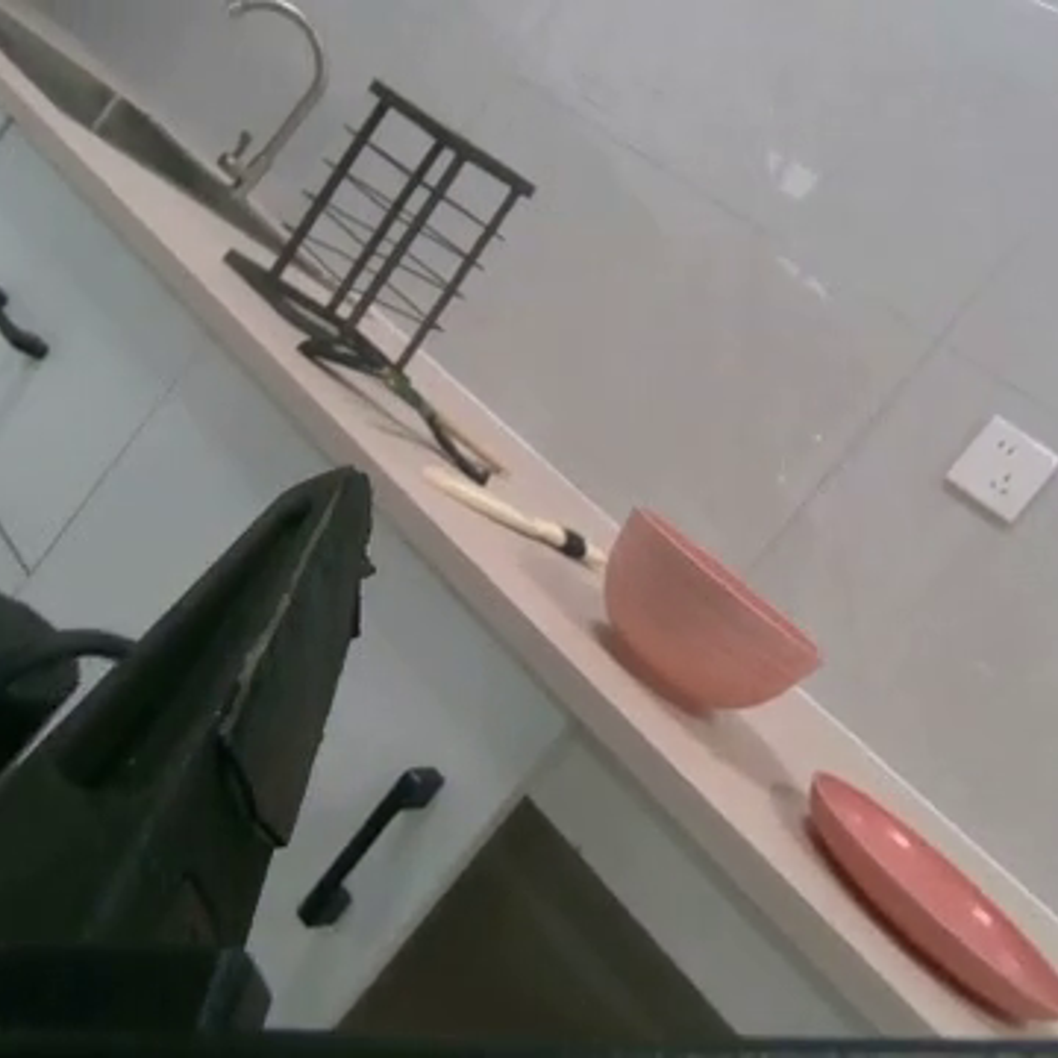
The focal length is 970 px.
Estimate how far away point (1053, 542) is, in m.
0.934
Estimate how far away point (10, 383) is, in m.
0.732
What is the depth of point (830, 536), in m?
1.030
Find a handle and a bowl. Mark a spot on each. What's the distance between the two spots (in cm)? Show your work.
Handle: pixel (327, 900), depth: about 48.8 cm
Bowl: pixel (706, 642), depth: about 51.4 cm
Difference across the image: about 23.2 cm
Depth difference = 51.4 - 48.8 = 2.6 cm
Straight-line distance = sqrt(difference across the image^2 + depth difference^2) = sqrt(23.2^2 + 2.6^2) = 23.3 cm
